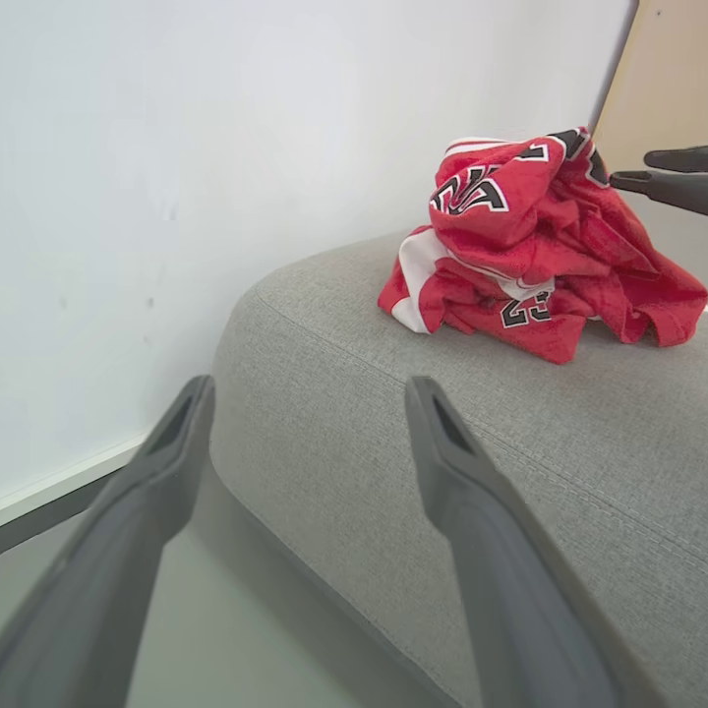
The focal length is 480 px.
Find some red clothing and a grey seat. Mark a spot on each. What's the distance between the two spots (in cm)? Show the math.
Red clothing: at (531, 256), depth ≈ 31.1 cm
Grey seat: at (659, 473), depth ≈ 28.4 cm
Gap across the image ≈ 15.4 cm
Depth gap = 31.1 - 28.4 = 2.7 cm
Distance = √(gap across the image² + depth gap²) = √(15.4² + 2.7²) = 15.6 cm
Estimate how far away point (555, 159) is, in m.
0.29
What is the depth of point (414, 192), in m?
0.81
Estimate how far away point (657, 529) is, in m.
0.27
